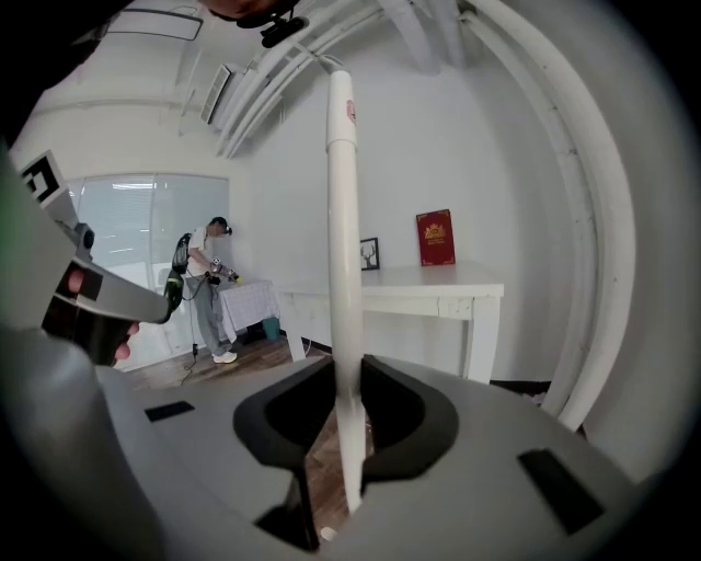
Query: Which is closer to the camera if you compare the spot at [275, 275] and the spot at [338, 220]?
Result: The spot at [338, 220]
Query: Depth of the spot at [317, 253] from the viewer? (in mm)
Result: 1336 millimeters
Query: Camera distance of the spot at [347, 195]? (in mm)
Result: 105 millimeters
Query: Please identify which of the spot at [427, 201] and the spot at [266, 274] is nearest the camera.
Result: The spot at [427, 201]
